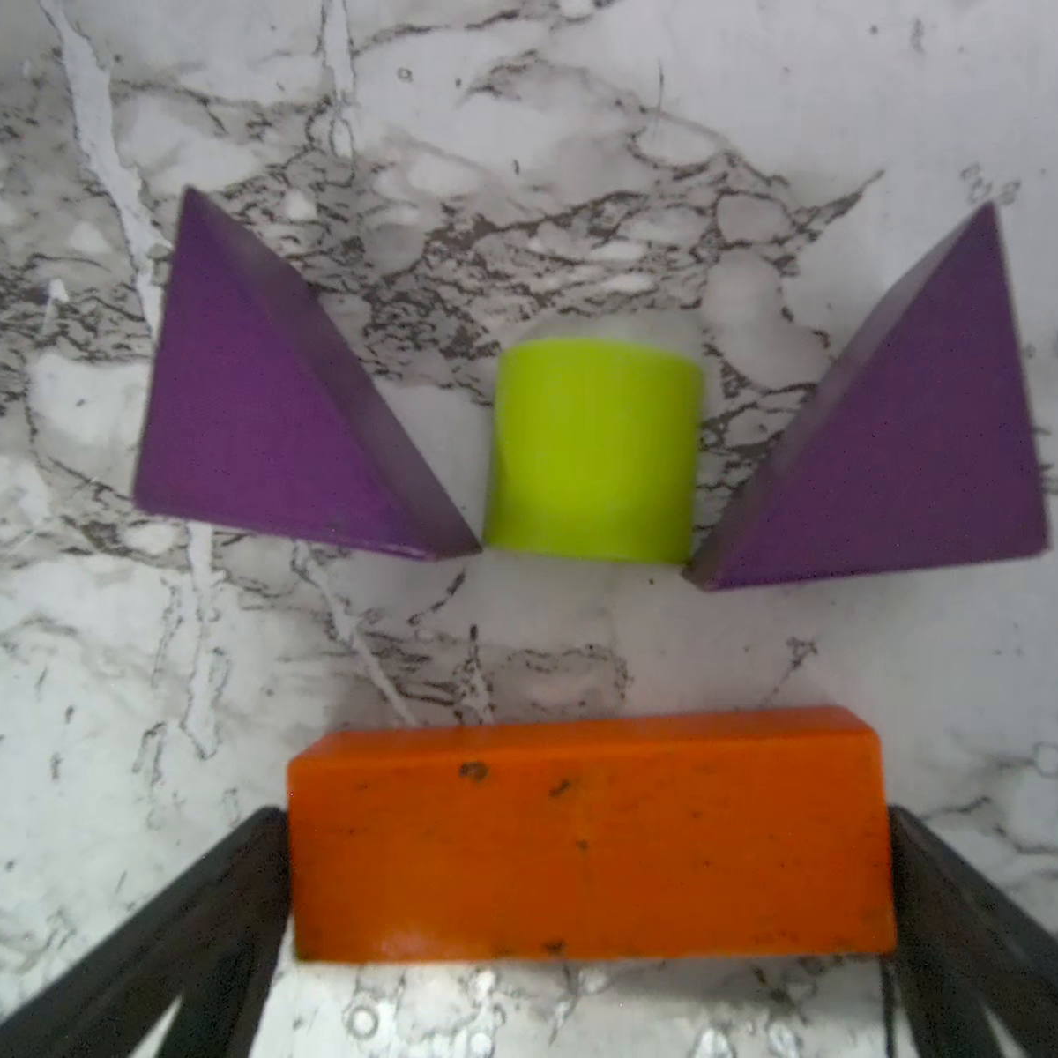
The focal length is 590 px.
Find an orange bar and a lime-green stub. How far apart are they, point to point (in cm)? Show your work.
Orange bar: at (586, 853), depth ~ 8.6 cm
Lime-green stub: at (597, 450), depth ~ 8.7 cm
Difference in the image plane ~ 5.4 cm
Depth difference = 8.7 - 8.6 = 0.1 cm
Straight-line distance = sqrt(difference in the image plane**2 + depth difference**2) = sqrt(5.4**2 + 0.1**2) = 5.4 cm
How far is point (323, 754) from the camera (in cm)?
9.2
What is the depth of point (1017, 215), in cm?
10.0
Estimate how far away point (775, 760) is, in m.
0.085
